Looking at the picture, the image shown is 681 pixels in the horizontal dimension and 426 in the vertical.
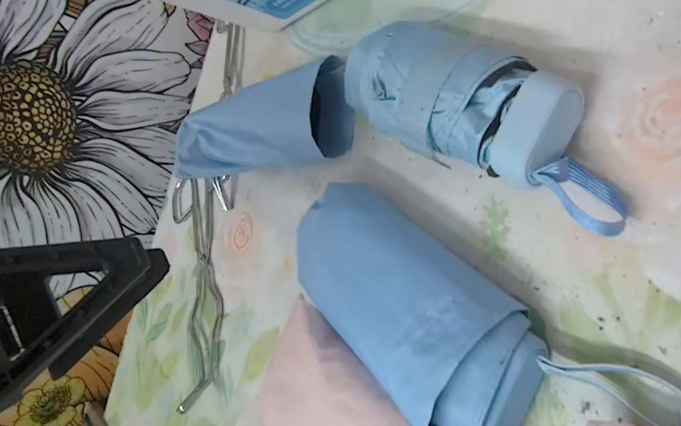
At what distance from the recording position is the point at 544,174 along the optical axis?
257 mm

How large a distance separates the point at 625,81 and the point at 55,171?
0.58 meters

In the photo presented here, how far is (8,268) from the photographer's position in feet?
0.95

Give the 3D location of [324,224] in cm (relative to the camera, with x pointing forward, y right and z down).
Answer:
(37.4, -0.6, 0.5)

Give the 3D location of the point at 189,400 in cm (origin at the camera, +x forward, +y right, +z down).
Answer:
(56.8, -12.1, 14.8)

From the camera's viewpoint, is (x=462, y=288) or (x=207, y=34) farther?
(x=207, y=34)

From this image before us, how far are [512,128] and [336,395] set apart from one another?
169 millimetres

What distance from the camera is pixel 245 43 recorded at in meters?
0.61

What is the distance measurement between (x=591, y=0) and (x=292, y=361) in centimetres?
26.8

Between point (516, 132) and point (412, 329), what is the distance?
105mm

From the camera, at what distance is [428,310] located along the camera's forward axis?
11.37 inches

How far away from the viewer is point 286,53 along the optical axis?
0.54 metres

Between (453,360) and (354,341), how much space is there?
77mm

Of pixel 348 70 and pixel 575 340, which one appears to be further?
pixel 348 70

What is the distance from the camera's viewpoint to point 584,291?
268 mm

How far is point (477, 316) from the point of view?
0.27 meters

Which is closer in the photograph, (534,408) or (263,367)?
(534,408)

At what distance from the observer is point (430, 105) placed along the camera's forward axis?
31.2 centimetres

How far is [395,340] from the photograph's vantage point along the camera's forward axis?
300mm

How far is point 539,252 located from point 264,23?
345 mm

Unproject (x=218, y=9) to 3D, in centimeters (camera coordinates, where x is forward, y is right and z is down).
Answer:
(50.5, -9.9, -16.3)

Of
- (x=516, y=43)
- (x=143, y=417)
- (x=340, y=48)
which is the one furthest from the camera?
(x=143, y=417)

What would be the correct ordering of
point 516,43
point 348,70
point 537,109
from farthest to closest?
point 348,70, point 516,43, point 537,109
